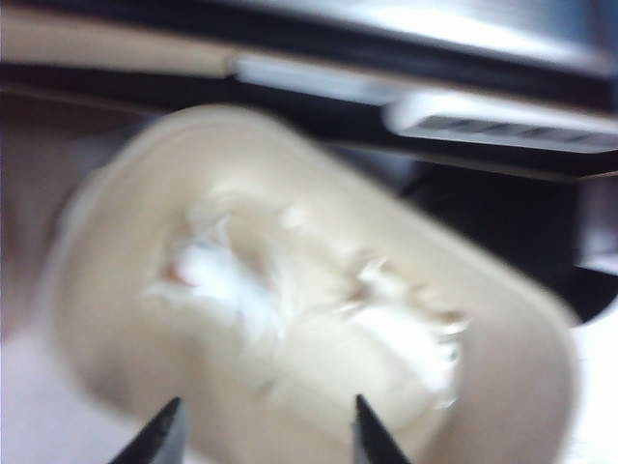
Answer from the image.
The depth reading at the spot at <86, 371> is 14.5 centimeters.
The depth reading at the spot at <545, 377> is 17.0 centimeters.
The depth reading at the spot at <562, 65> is 9.5 centimeters.
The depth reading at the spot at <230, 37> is 9.4 centimeters.
